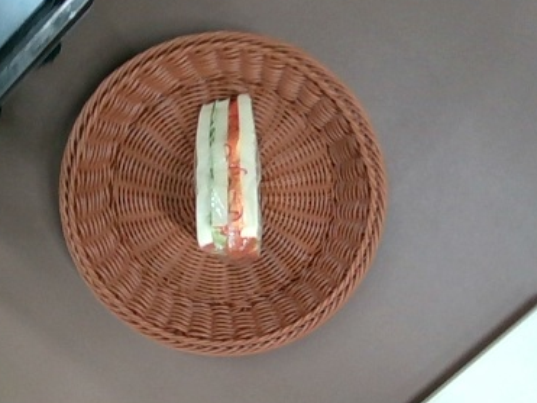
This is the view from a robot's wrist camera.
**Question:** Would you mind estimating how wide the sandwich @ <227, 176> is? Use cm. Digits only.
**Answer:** 5.3

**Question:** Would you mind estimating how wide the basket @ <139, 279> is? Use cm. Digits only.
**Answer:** 29.2

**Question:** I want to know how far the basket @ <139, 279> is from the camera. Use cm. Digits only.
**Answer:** 56.1

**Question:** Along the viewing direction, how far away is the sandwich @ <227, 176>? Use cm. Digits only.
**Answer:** 45.8

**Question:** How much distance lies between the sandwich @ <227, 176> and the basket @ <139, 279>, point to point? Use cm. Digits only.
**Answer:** 16.2

